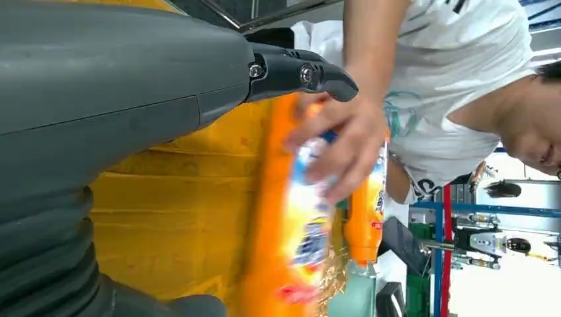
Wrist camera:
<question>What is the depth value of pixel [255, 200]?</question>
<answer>0.306 metres</answer>
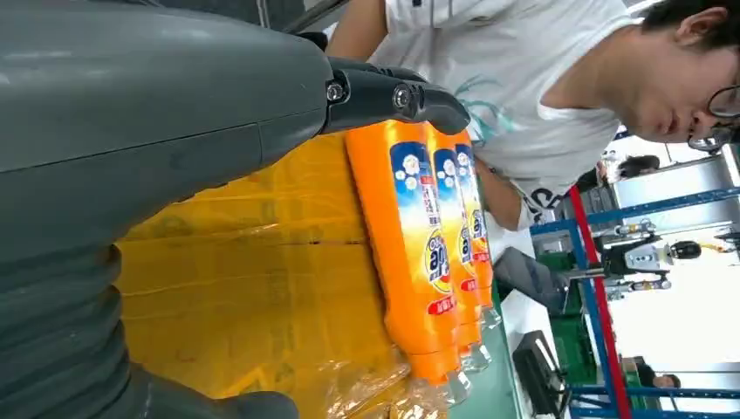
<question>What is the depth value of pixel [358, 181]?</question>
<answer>0.364 metres</answer>
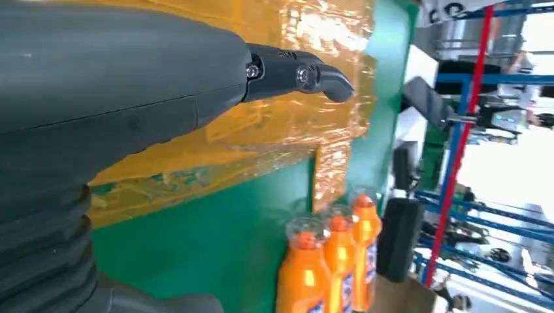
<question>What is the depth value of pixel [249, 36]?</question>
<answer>0.268 metres</answer>
